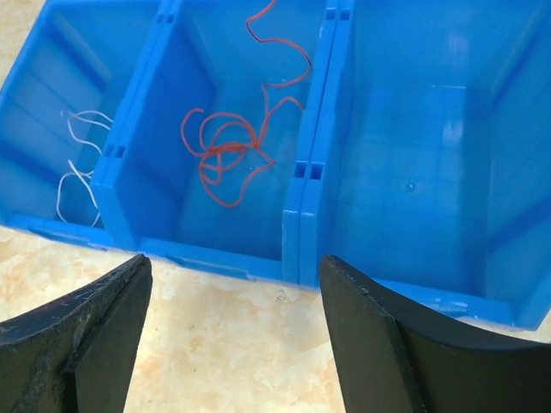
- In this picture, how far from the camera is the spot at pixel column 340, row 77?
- 272 mm.
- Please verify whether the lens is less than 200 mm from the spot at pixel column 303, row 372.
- Nope.
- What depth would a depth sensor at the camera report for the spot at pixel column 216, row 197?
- 366 mm.
